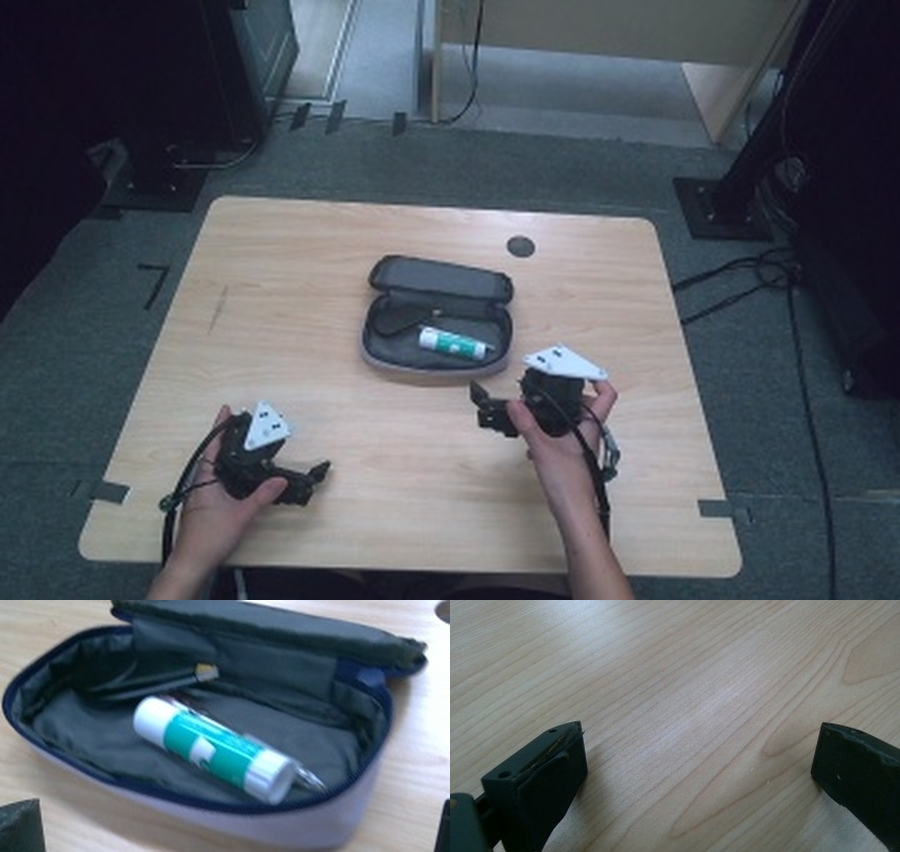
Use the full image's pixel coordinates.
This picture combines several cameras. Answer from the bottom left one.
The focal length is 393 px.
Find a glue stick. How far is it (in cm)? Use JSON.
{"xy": [215, 750], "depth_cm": 20.4}
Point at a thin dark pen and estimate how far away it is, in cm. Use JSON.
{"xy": [157, 679], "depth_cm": 26.7}
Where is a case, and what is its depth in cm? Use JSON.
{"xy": [274, 829], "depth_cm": 17.7}
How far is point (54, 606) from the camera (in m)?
0.40
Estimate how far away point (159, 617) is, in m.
0.27
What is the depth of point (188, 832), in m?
0.21
